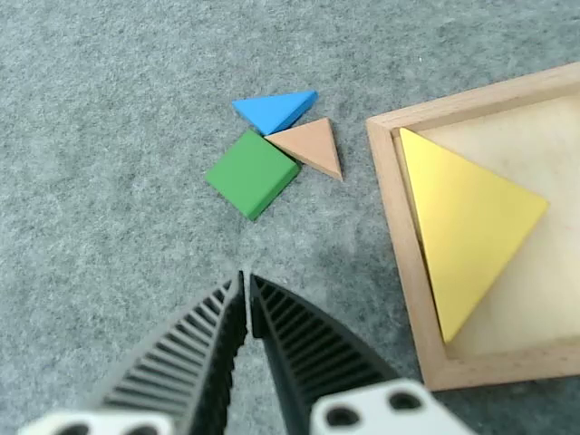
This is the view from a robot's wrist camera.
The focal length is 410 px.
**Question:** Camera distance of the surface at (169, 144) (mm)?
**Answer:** about 234 millimetres

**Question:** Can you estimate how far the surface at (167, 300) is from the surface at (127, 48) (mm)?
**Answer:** about 178 millimetres

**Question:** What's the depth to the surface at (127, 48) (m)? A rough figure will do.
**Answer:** about 0.27 metres

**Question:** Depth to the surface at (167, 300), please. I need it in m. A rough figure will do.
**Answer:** about 0.20 metres

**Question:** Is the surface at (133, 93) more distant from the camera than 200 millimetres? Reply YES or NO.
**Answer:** YES

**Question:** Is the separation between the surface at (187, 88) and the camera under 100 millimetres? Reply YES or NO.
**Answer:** NO

